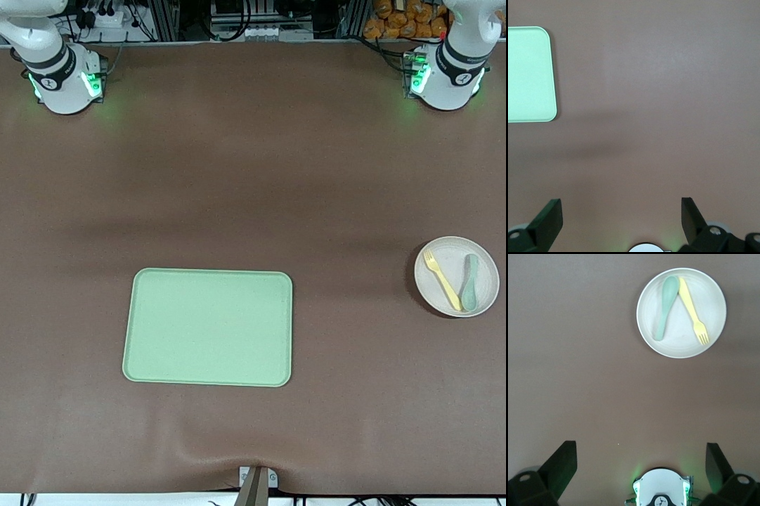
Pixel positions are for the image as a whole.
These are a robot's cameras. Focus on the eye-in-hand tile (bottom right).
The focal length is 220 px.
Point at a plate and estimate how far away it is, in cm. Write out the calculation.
Pixel: (710, 302)
Edge pixels: (681, 267), (681, 358)
Size in pixels = 358 - 267 = 91 px
Actual size ~ 20.3 cm
Distance from the camera = focal length * actual size / size in pixels = 220 * 20.3 / 91 = 49.1 cm
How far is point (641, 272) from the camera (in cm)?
48.0
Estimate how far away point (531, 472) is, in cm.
11.1
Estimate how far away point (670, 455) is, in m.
0.681
